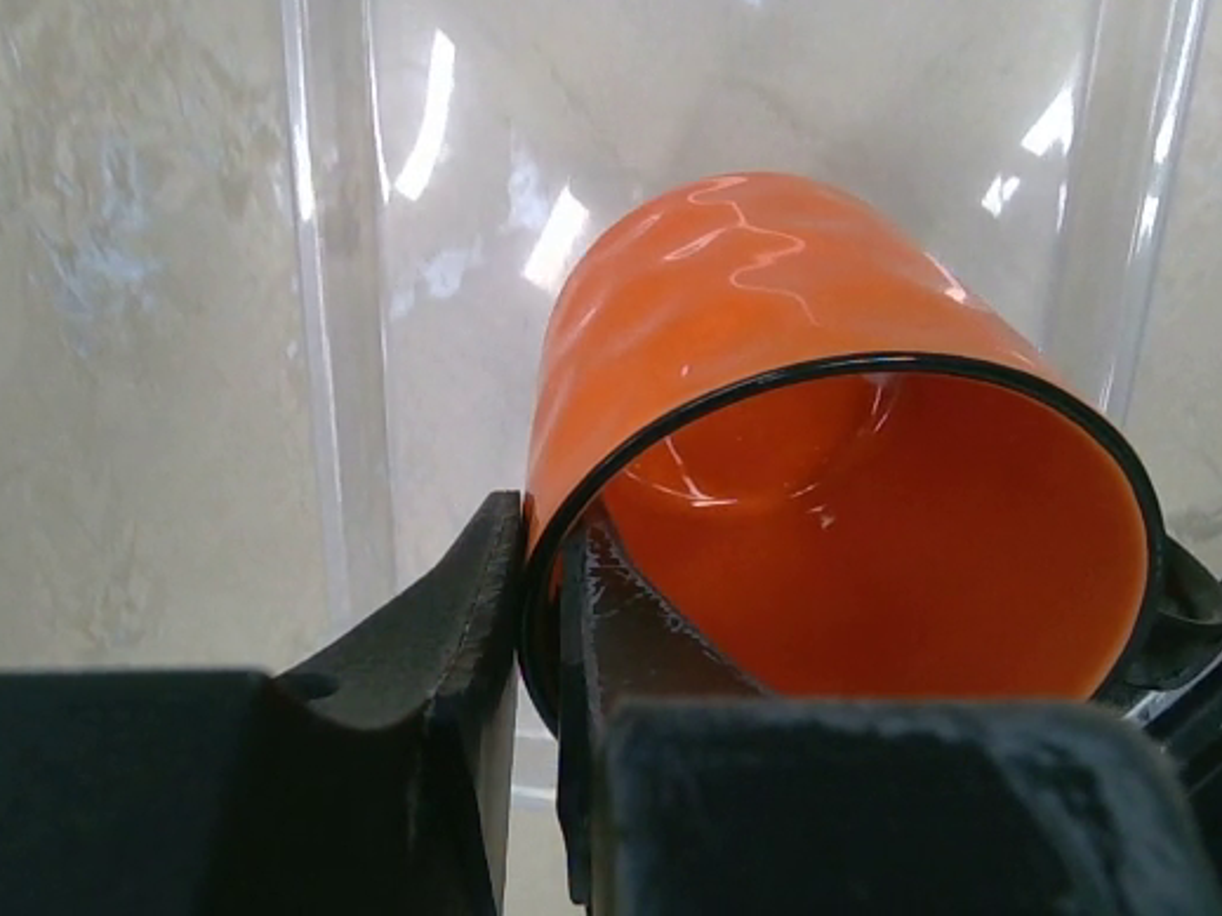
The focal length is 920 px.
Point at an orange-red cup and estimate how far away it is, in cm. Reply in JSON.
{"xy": [829, 455], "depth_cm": 20.0}
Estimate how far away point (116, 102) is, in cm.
29.2
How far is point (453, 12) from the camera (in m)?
0.269
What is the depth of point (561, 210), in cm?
28.2
